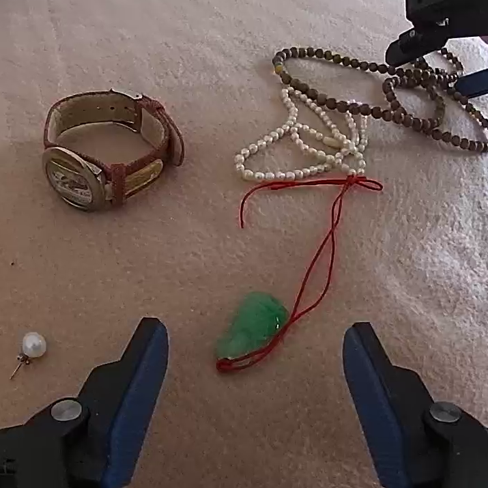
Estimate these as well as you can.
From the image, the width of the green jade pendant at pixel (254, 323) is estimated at 1.5 centimeters.
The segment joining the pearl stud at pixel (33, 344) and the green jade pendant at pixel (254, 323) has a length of 7.5 centimeters.
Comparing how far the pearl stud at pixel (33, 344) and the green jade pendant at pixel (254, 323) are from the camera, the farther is the green jade pendant.
